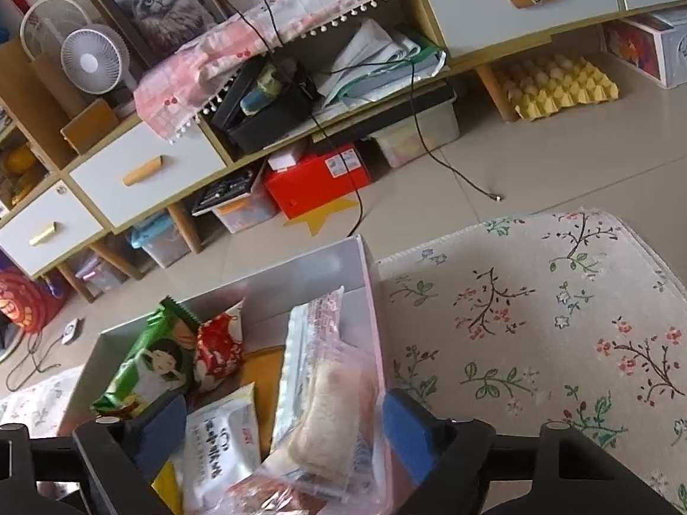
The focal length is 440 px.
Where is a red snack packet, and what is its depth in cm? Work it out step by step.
Location: (220, 336)
Endpoints: (196, 345), (242, 345)
Apparent span = 242 − 196 = 46 px
Real span ≈ 3.3 cm
Distance = focal length × real span ÷ apparent span = 440 × 3.3 ÷ 46 = 31.6 cm
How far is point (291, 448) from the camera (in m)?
0.173
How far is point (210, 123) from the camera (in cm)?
90.9
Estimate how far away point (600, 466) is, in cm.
6.6
